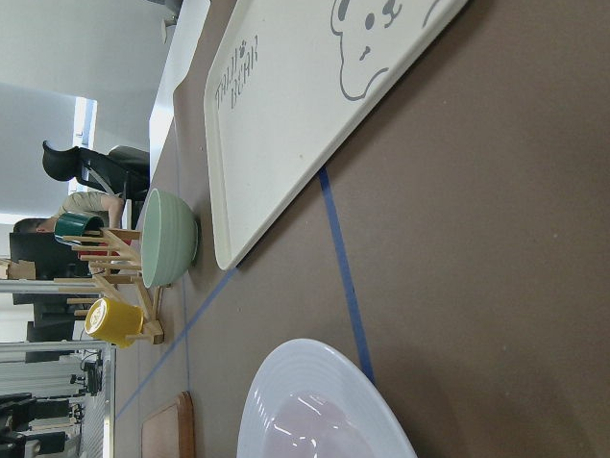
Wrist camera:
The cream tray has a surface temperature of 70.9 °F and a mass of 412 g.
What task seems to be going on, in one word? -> Tidying
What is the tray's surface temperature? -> The tray's surface temperature is 70.9 °F.
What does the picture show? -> A tilted view of a brown tabletop marked with blue lines, holding a cream tray with a bear drawing, a white dish, a pale-green bowl and a wooden rack with cups, with an office-like room behind.
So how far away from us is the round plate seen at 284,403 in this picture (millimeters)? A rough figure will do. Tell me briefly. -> Looks like 283 millimetres.
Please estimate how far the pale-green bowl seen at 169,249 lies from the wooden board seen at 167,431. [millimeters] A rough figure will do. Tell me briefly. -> I'd say 258 millimetres.
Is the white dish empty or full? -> It looks empty
